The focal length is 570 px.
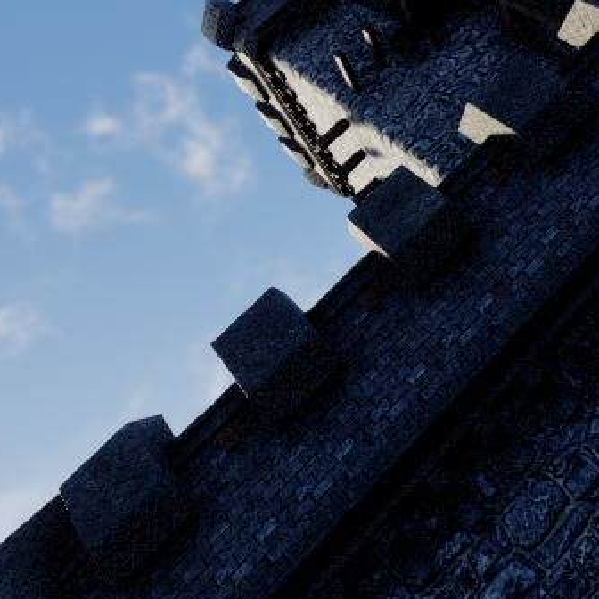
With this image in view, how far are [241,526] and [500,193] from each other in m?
6.45

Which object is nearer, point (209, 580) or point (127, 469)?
point (209, 580)

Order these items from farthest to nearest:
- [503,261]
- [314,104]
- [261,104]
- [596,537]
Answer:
[261,104] > [314,104] > [503,261] > [596,537]

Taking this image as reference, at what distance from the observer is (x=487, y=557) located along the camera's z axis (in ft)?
25.5

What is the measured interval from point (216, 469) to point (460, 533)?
3.74m

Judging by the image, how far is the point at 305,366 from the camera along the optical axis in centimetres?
896

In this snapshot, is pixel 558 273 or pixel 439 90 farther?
pixel 439 90

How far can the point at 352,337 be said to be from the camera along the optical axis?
9254mm

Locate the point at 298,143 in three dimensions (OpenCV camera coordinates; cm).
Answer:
(3, -766, 2748)

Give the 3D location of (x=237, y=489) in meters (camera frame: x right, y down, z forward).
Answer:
(-0.81, 2.73, 9.13)

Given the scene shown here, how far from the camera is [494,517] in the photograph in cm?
789

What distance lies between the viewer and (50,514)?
1052 cm

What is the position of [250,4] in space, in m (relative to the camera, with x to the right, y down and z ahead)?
(-1.86, -11.39, 21.38)

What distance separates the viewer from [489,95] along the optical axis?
30.4ft

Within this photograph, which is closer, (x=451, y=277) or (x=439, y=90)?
(x=451, y=277)

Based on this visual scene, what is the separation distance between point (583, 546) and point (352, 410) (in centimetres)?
358

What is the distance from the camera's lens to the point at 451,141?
15.9m

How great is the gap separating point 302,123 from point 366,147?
5.29 meters

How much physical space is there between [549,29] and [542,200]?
419 inches

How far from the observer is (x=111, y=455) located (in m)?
9.65

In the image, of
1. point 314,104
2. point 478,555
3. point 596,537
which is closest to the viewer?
point 596,537

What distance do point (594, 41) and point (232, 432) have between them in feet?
30.7

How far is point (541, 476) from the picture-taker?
25.6 ft
